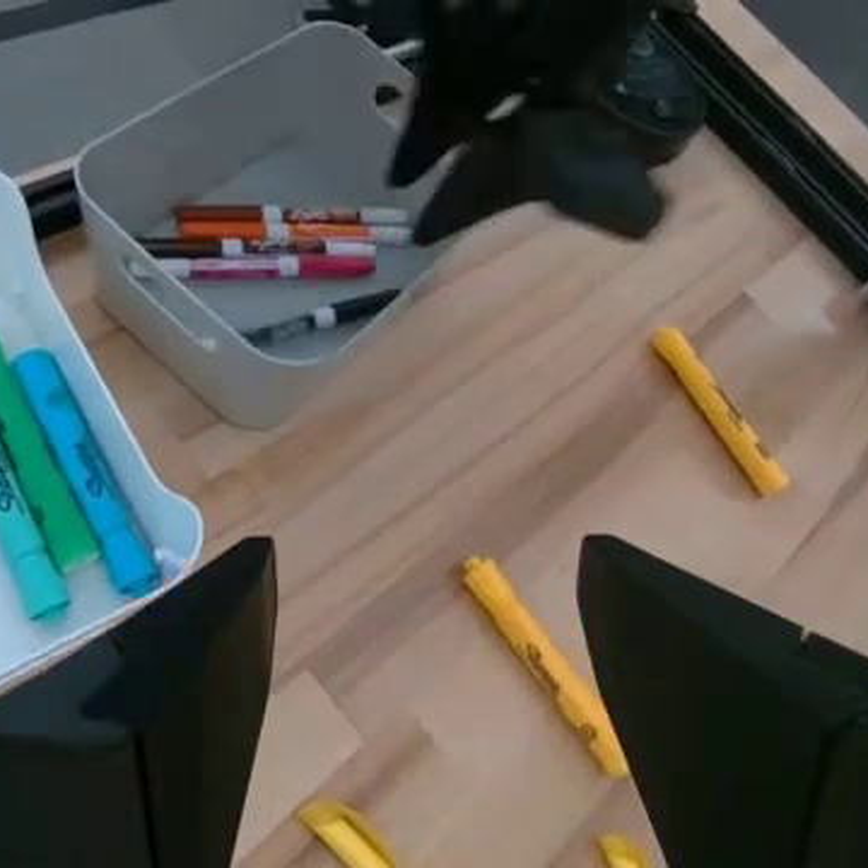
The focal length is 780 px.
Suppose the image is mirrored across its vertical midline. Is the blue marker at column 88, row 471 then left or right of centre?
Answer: Right.
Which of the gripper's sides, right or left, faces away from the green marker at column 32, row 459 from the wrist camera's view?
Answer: Right.
